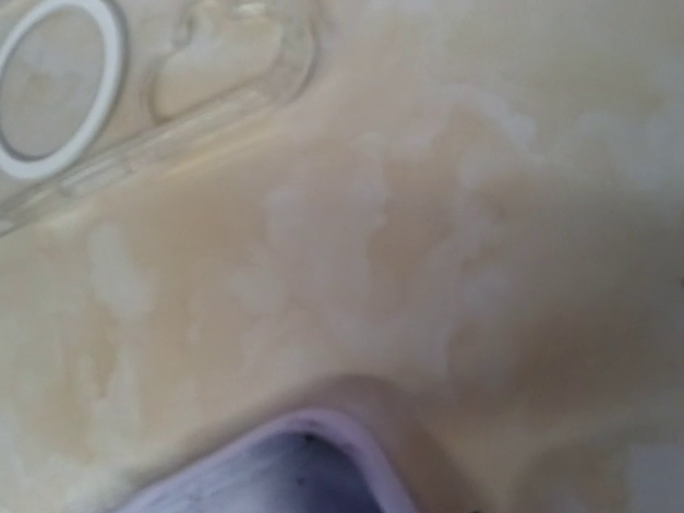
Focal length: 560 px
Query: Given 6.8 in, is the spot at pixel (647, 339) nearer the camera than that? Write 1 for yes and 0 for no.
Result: 1
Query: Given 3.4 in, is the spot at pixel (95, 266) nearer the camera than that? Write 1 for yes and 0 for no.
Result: 0
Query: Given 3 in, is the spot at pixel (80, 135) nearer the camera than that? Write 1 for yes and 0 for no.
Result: 0
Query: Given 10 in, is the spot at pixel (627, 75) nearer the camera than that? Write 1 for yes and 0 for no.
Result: 1
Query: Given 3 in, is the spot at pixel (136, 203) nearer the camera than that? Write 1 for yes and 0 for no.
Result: 0
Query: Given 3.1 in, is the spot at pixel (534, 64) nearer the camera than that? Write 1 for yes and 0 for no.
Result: 0
